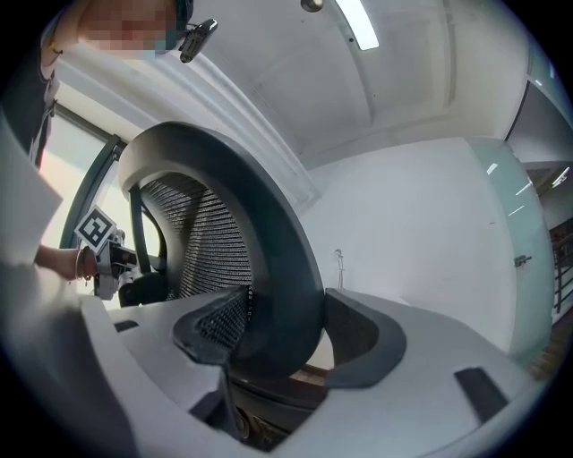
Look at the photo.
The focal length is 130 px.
Question: Between point x=311, y=237 and point x=274, y=267, which is nearer the lens?
Answer: point x=274, y=267

Question: Can you tell how far point x=320, y=236 is from the camera, in mm? Leave out the unit.
Answer: 1466

Question: What's the z-distance of point x=259, y=227 from the camera, in mm? Leave out the unit.
Answer: 79

Question: Is point x=354, y=260 less than 2900 mm away from where the picture was taken?
Answer: yes

Question: Quick one: depth of point x=396, y=271, in mm? Leave out the unit.
Answer: 939

Question: What distance separates point x=390, y=265 from the camera, in mm? Leave out the unit.
Answer: 980

